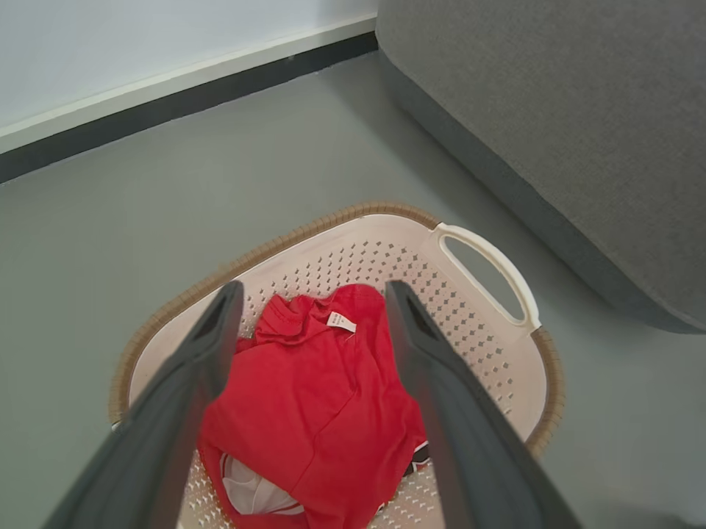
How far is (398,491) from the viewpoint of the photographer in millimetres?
305

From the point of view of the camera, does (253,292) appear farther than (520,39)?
No

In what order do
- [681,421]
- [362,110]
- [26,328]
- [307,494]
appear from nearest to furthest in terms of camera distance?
[307,494], [26,328], [681,421], [362,110]

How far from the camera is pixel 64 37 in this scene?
1.163 feet

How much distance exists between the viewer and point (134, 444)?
0.06m

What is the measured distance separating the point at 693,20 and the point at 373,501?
0.45 meters

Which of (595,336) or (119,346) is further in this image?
(595,336)

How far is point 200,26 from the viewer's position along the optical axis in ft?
1.46

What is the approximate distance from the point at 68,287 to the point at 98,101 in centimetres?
24.1

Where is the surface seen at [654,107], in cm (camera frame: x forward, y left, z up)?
(30.7, -24.5, 12.8)

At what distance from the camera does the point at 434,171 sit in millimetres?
557

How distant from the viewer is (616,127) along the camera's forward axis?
1.089ft

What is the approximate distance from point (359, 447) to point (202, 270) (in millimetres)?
267

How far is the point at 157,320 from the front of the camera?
242mm

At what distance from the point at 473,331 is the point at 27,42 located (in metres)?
0.55

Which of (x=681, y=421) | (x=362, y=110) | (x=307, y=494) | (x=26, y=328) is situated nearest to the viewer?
(x=307, y=494)

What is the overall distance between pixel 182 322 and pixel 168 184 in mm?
288

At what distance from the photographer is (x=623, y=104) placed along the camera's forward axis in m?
0.32

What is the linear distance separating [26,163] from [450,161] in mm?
603

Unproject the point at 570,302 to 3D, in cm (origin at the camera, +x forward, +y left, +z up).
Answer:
(48.8, -28.4, -5.0)

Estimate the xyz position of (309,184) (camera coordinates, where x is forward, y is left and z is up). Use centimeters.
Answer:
(50.7, 6.1, 11.3)

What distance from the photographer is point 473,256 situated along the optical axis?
0.50m

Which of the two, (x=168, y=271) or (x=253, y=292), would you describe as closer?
(x=253, y=292)
